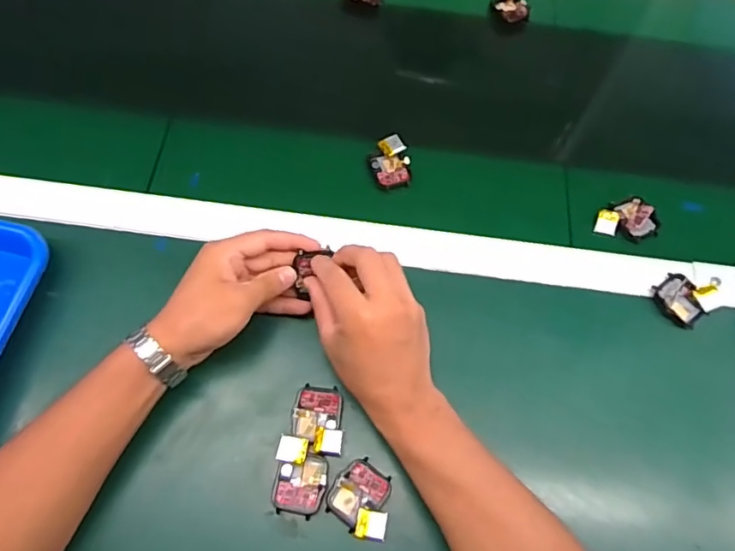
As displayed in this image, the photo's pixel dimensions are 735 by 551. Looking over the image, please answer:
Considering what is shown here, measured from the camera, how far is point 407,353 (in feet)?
1.258

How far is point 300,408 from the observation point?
16.78 inches

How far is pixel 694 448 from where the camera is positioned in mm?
443

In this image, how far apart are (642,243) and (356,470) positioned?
34.2 cm

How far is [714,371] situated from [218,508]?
423 mm

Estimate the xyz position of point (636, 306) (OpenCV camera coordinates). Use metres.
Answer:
(0.241, 0.028, 0.481)

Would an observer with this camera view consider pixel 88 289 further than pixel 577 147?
No

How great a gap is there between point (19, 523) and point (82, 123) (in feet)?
1.486

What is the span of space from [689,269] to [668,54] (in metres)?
0.393

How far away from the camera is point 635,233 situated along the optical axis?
511 millimetres

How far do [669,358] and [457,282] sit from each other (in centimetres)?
19.5

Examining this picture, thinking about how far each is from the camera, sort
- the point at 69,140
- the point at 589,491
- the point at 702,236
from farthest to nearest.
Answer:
1. the point at 69,140
2. the point at 702,236
3. the point at 589,491

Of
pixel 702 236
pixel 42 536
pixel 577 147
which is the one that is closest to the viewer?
pixel 42 536

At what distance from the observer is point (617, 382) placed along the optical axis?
0.468m

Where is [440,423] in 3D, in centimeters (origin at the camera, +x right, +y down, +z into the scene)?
(5.3, 10.7, 38.5)

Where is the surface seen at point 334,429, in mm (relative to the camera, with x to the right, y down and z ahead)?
(-26, 121, 420)

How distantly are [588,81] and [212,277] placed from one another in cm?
84.3

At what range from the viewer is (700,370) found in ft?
1.515

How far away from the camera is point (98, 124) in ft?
2.089

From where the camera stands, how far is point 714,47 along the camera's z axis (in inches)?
27.48

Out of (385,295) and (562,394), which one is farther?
(562,394)

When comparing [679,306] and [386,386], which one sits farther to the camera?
[679,306]

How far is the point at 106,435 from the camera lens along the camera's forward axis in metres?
0.379
